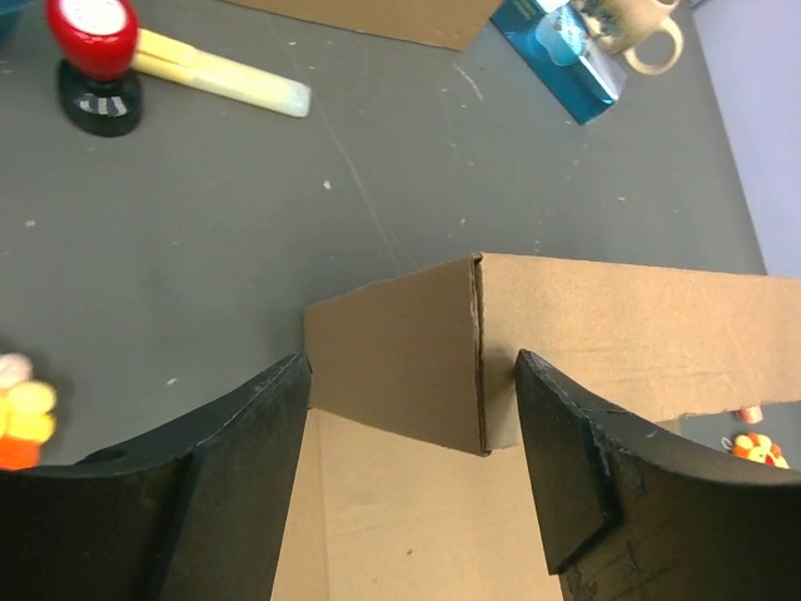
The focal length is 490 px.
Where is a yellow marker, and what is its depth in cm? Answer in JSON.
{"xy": [163, 56], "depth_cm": 28.2}
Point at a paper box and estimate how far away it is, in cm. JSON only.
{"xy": [413, 353], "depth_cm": 18.1}
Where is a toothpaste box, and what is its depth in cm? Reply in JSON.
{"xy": [546, 30], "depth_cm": 44.8}
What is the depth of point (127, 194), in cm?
27.2
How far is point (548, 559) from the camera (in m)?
0.11
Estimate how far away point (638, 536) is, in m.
0.07
